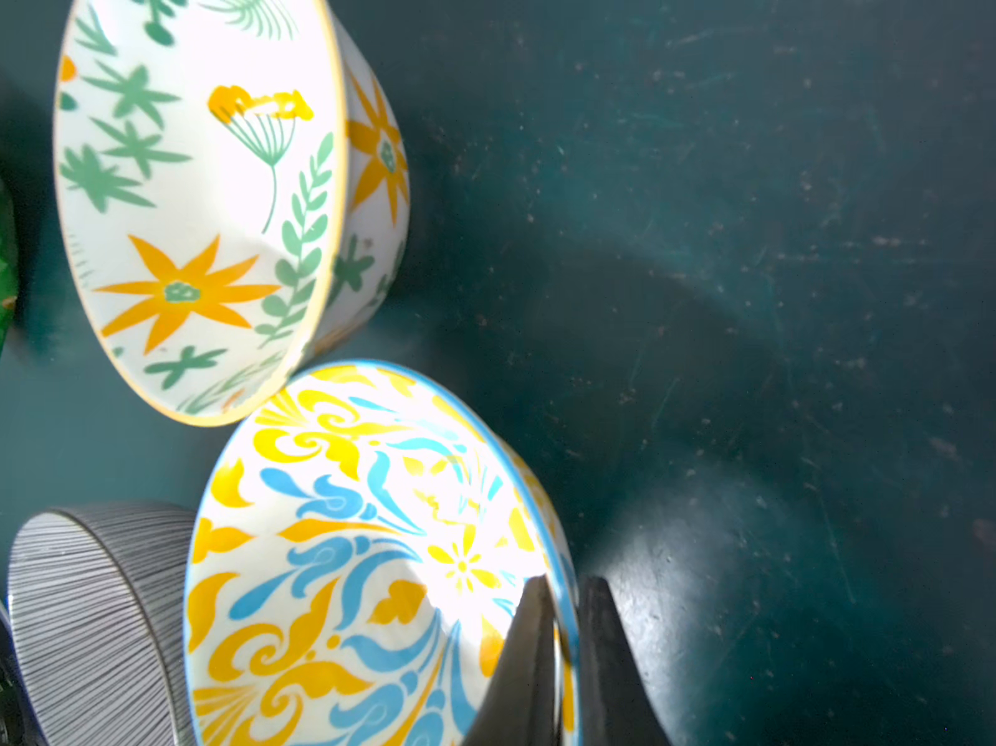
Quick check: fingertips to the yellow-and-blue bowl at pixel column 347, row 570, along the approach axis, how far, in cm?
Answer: 2.9 cm
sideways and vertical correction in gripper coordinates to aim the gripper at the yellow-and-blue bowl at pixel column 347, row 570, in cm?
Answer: Left by 6.5 cm and down by 2.5 cm
